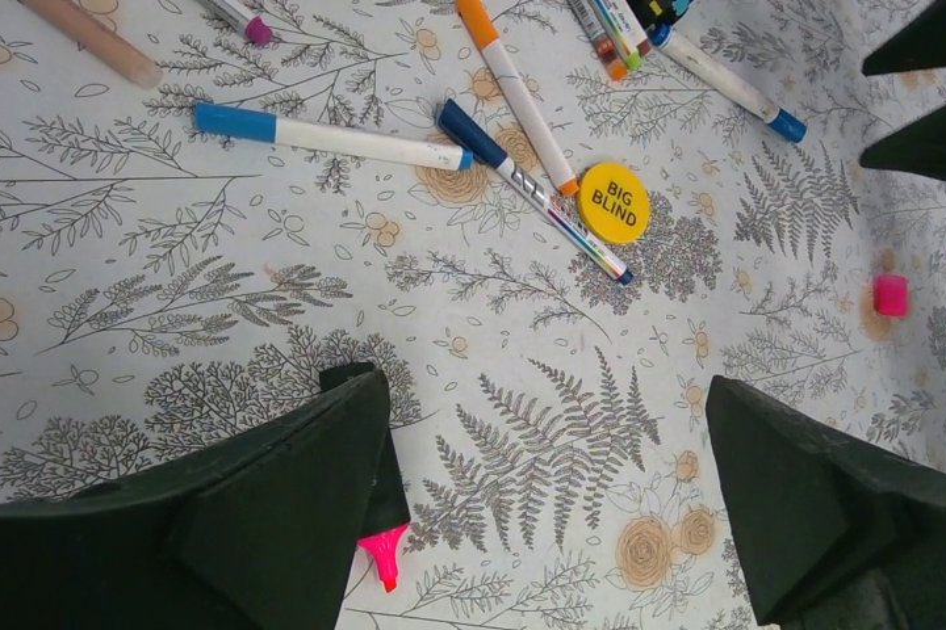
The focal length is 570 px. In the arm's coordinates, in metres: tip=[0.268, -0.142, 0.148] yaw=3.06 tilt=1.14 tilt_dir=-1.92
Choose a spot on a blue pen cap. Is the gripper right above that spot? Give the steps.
Blue pen cap: at (457, 125)
Spot straight below the gripper: (407, 410)
Gap right in the picture ≈ 0.014 m
Gap up in the picture ≈ 0.145 m
Picture right, in the arm's axes = (cos(yaw), sin(yaw)) = (cos(3.06), sin(3.06)) = (-0.997, 0.082)
Picture up, in the arm's axes = (-sin(yaw), cos(yaw)) = (-0.082, -0.997)
Move = gap right × picture right + gap up × picture up = 0.014 × (-0.997, 0.082) + 0.145 × (-0.082, -0.997) = (-0.026, -0.143) m
Target = tip + move = (0.268, -0.142) + (-0.026, -0.143) = (0.242, -0.285) m
Distance to move = √((-0.026)² + (-0.143)²) = 0.145 m
Lined up (within 0.02 m)? 0.145 ≥ 0.02, so no
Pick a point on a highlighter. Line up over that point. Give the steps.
Highlighter: at (384, 525)
Spot straight below the gripper: (407, 410)
Gap right in the picture ≈ -0.012 m
Gap up in the picture ≈ -0.049 m
Picture right, in the arm's axes = (cos(yaw), sin(yaw)) = (cos(3.06), sin(3.06)) = (-0.997, 0.082)
Picture up, in the arm's axes = (-sin(yaw), cos(yaw)) = (-0.082, -0.997)
Move = gap right × picture right + gap up × picture up = -0.012 × (-0.997, 0.082) + (-0.049) × (-0.082, -0.997) = (0.016, 0.048) m
Target = tip + move = (0.268, -0.142) + (0.016, 0.048) = (0.284, -0.094) m
Distance to move = √(0.016² + 0.048²) = 0.051 m
Lined up already (within 0.02 m)? 0.051 ≥ 0.02, so no
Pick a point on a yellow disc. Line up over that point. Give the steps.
Yellow disc: at (612, 200)
Spot straight below the gripper: (407, 410)
Gap right in the picture ≈ 0.114 m
Gap up in the picture ≈ 0.126 m
Picture right, in the arm's axes = (cos(yaw), sin(yaw)) = (cos(3.06), sin(3.06)) = (-0.997, 0.082)
Picture up, in the arm's axes = (-sin(yaw), cos(yaw)) = (-0.082, -0.997)
Move = gap right × picture right + gap up × picture up = 0.114 × (-0.997, 0.082) + 0.126 × (-0.082, -0.997) = (-0.124, -0.116) m
Target = tip + move = (0.268, -0.142) + (-0.124, -0.116) = (0.144, -0.258) m
Distance to move = √((-0.124)² + (-0.116)²) = 0.170 m
Lined up already (within 0.02 m)? 0.170 ≥ 0.02, so no
